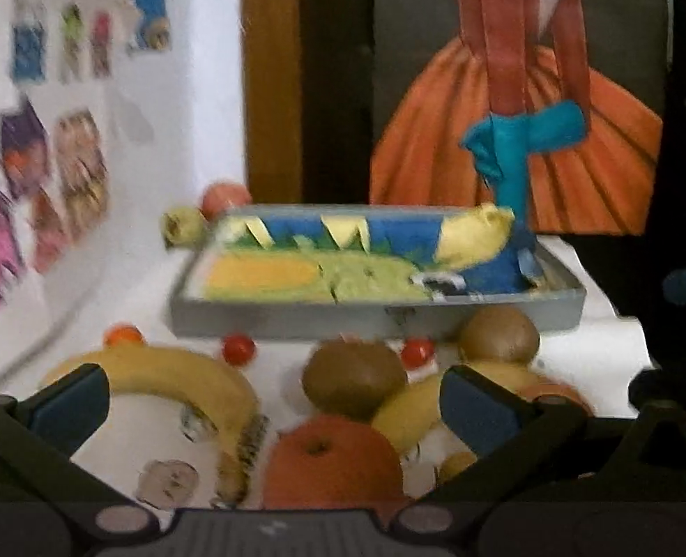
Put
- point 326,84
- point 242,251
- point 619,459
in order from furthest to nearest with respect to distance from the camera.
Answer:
point 326,84, point 242,251, point 619,459

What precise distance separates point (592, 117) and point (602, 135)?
0.04m

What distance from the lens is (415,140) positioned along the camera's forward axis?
0.90m

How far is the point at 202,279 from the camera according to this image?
1.633 feet

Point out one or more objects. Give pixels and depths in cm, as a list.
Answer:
- tray [374,311]: 40.4 cm
- banana [166,377]: 32.8 cm
- apple [328,464]: 22.5 cm

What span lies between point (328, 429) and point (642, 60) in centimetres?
97.1

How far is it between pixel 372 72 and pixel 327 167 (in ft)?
0.63

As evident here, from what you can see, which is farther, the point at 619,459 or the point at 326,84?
the point at 326,84

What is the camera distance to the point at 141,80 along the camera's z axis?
0.48 meters

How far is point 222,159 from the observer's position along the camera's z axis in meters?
0.70

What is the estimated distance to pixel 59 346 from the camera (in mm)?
365

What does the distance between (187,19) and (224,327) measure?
17.23 inches

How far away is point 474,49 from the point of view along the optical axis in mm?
829

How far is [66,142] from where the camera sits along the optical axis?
0.35 metres

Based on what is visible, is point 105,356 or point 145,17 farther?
point 145,17

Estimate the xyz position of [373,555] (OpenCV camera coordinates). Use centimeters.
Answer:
(0.4, 3.3, 5.5)

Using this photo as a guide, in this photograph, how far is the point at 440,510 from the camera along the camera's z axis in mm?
65

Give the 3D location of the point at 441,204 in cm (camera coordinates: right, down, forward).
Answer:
(18.7, -13.6, 95.2)
